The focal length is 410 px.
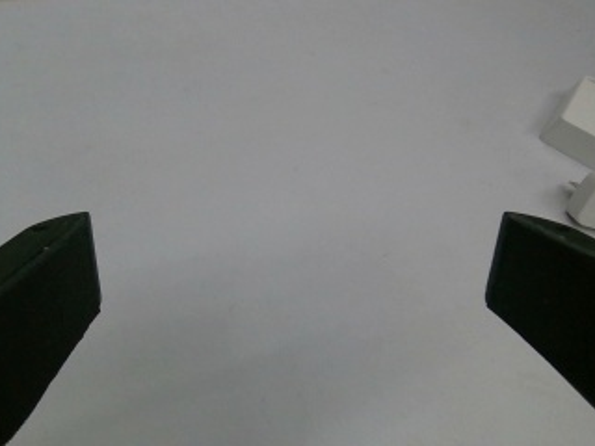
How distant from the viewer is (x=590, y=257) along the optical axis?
0.08 metres

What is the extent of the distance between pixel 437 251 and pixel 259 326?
124 millimetres

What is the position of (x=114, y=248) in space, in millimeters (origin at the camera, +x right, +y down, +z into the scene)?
(-100, 14, 212)

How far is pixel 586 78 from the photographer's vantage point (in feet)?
1.21

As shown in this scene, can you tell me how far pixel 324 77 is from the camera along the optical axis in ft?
1.11

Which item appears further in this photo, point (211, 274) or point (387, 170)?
point (387, 170)

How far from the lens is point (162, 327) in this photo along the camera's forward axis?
0.639 ft

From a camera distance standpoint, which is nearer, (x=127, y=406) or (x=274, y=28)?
(x=127, y=406)

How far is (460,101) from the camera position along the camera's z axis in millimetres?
354

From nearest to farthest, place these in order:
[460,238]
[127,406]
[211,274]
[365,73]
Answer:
[127,406] < [211,274] < [460,238] < [365,73]

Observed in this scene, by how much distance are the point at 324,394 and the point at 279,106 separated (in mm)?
205

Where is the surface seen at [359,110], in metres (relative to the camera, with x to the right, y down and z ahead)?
(0.048, -0.088, 0.321)

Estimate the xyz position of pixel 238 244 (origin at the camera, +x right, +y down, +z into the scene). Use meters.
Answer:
(-0.034, 0.012, 0.231)

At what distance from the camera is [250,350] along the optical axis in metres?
0.20

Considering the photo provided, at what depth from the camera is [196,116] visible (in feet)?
0.92

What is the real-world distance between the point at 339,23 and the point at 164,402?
36.1 cm

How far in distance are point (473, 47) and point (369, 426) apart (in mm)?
377

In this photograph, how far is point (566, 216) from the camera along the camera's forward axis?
0.30 meters

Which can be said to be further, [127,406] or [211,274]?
[211,274]

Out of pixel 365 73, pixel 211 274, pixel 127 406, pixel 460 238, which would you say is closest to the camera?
pixel 127 406

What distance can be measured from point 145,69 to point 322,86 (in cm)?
13.9

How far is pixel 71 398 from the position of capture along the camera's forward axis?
16.9cm

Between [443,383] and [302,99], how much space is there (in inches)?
8.59
